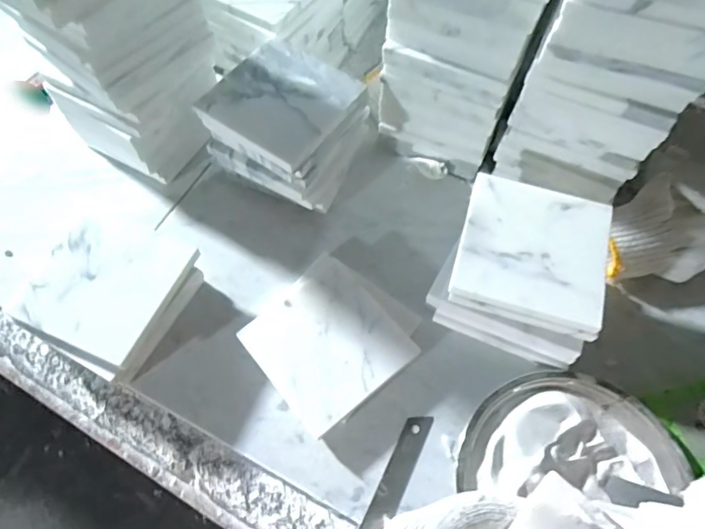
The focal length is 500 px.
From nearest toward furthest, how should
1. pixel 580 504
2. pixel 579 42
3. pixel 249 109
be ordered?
pixel 580 504 → pixel 579 42 → pixel 249 109

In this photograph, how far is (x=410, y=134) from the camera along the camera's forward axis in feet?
1.496

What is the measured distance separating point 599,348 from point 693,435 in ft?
0.275

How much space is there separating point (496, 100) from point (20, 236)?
0.407 meters

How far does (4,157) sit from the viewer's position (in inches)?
17.98

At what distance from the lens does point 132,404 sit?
38.3 centimetres

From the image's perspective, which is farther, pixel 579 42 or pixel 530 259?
pixel 530 259

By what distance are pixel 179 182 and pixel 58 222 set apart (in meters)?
0.106

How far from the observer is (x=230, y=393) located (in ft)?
1.256

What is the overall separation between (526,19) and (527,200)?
121 millimetres

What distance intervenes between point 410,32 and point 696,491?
32.8 centimetres

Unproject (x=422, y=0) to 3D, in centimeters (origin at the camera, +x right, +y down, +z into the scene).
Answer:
(4.7, -17.8, 33.9)

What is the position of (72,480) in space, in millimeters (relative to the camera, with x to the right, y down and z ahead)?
(-571, 441, 1023)

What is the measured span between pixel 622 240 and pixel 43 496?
114.4 centimetres

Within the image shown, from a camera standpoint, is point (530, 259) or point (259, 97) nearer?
point (530, 259)

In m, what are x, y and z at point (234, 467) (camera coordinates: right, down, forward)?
(-0.086, 0.148, 0.366)

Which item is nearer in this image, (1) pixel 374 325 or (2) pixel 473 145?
(1) pixel 374 325

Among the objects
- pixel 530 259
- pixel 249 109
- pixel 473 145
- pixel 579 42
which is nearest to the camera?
pixel 579 42

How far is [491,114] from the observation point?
0.394 meters

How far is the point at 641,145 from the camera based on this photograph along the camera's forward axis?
354 mm

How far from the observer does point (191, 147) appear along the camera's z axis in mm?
460

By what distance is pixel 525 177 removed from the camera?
432mm

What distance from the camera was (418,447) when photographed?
0.367 meters
